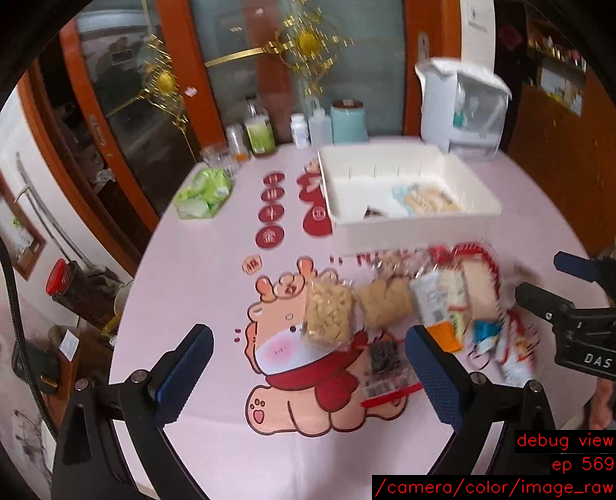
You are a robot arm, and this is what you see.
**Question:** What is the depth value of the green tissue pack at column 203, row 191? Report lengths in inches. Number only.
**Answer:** 19.7

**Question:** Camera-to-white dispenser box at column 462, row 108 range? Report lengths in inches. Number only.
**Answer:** 17.5

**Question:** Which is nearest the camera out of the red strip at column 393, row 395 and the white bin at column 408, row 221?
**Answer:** red strip

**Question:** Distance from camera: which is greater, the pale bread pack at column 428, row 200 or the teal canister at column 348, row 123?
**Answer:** teal canister

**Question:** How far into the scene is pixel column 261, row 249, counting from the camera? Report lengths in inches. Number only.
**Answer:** 16.5

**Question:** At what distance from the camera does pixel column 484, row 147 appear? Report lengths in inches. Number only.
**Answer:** 20.0

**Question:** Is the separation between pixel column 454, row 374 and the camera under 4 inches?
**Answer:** yes

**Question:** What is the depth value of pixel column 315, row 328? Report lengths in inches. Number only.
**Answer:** 11.3

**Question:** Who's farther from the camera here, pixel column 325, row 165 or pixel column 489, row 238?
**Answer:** pixel column 325, row 165

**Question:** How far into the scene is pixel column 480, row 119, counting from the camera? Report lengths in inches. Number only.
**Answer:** 17.3

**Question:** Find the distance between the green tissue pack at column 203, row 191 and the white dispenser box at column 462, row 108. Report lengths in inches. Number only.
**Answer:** 28.3

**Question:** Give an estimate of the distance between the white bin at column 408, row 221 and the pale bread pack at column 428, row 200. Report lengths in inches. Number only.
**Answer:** 5.2

